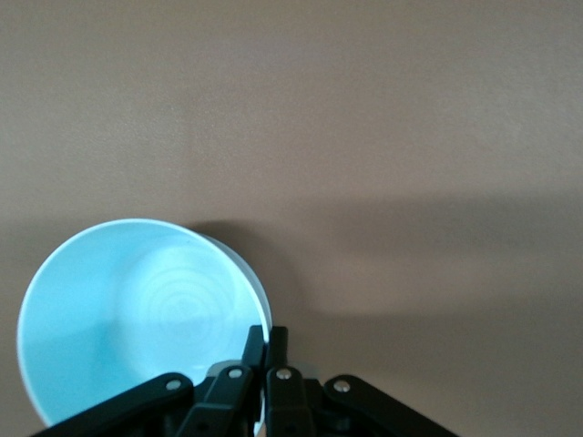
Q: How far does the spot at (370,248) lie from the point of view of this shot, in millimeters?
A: 184 mm
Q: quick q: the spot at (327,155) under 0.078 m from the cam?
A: no
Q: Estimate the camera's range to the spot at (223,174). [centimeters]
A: 18.5 cm
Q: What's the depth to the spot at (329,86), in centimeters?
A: 17.6 cm
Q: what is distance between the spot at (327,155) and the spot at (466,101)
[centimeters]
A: 7.3 cm
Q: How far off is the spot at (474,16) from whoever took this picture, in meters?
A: 0.167 m
